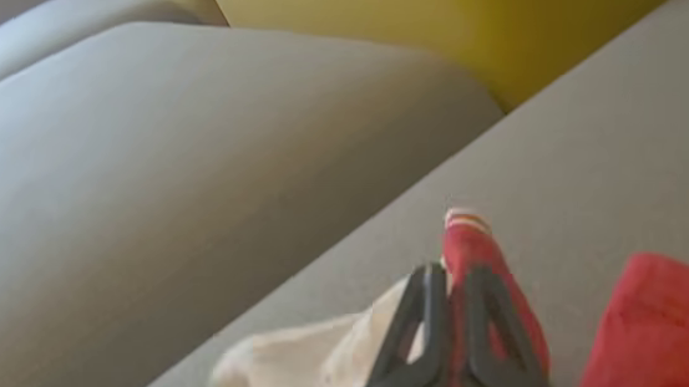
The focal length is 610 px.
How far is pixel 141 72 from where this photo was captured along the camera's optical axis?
3.148 ft

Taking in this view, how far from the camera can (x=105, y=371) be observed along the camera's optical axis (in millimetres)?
496

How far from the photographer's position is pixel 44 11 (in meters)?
1.97

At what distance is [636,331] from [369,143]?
1.338ft

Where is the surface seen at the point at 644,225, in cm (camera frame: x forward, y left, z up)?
(25.9, -13.5, -1.5)

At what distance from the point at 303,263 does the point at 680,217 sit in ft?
1.16

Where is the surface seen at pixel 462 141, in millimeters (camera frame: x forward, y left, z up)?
(618, -121, 54)

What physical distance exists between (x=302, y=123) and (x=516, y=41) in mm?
227

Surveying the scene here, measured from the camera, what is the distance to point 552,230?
28.4 centimetres

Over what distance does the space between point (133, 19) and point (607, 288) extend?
4.862 ft

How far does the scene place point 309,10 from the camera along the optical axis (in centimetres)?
94.7

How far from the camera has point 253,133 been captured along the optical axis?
612 mm

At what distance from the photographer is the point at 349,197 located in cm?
57.1

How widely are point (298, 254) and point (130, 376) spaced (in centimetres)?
15.8

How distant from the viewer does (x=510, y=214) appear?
1.012ft

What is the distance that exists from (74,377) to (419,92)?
0.39m

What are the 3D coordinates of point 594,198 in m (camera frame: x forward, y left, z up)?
(0.288, -0.123, -0.002)

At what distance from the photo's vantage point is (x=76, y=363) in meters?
0.49
